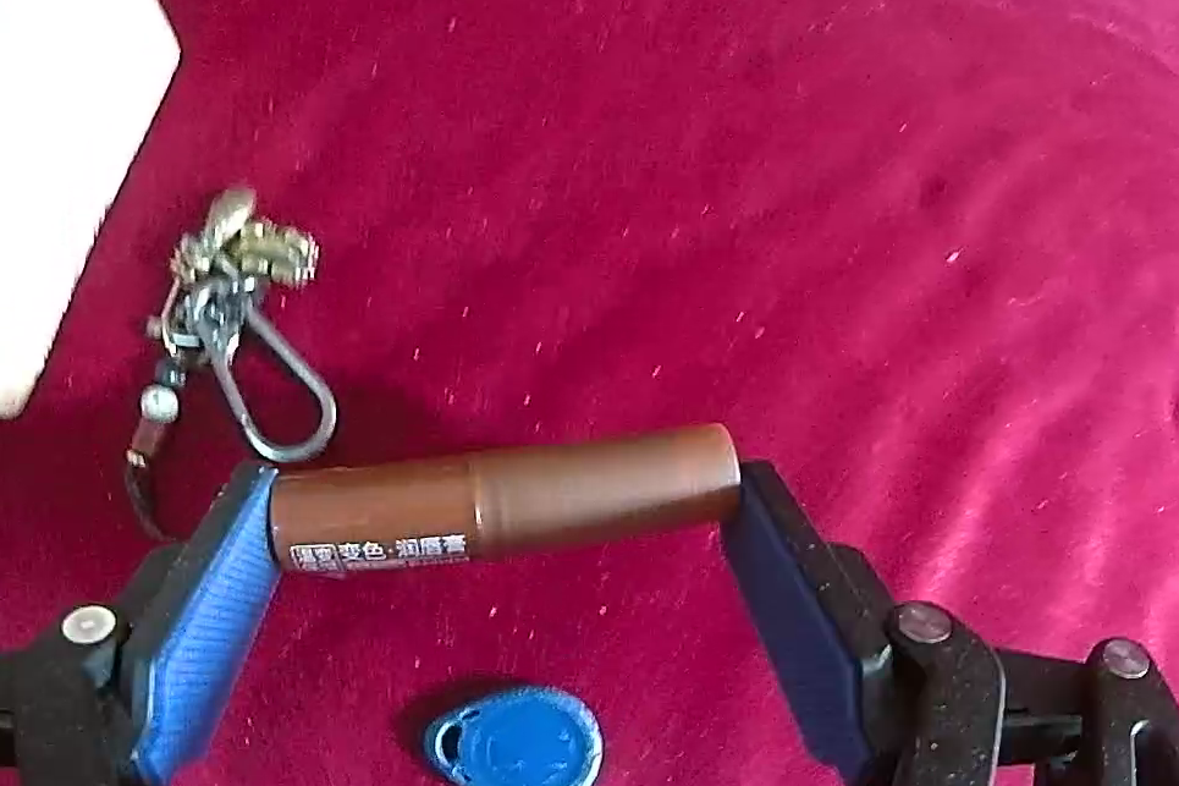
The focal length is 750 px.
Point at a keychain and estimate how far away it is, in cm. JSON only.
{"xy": [233, 257], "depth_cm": 17.4}
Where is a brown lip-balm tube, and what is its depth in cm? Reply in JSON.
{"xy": [512, 499], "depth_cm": 11.0}
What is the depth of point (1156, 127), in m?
0.204
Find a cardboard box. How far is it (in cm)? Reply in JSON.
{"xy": [10, 169], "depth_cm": 13.8}
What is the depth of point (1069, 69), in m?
0.212
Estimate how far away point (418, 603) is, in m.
0.148
